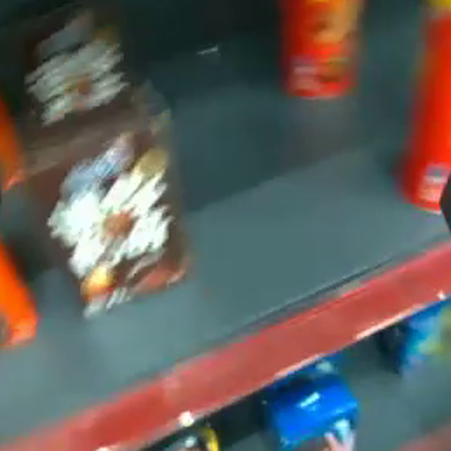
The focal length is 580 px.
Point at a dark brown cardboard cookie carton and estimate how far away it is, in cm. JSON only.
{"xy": [103, 192], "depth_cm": 35.5}
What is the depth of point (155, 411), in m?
0.396
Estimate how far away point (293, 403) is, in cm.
65.1
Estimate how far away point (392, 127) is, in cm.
53.2
